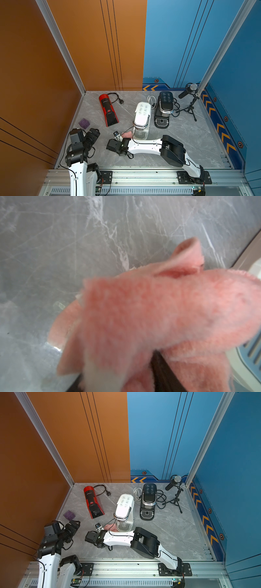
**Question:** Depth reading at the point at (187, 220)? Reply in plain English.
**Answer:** Along the camera's viewing axis, the point at (187, 220) is 119 millimetres out.

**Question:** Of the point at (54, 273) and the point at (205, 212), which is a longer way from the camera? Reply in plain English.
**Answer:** Out of the point at (54, 273) and the point at (205, 212), the one further from the camera is the point at (205, 212).

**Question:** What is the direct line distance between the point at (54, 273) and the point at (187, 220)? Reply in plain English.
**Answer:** The 3D distance between the point at (54, 273) and the point at (187, 220) comes to 142 millimetres.

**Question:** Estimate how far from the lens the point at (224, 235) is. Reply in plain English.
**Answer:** The point at (224, 235) has a depth from the camera of 130 millimetres.

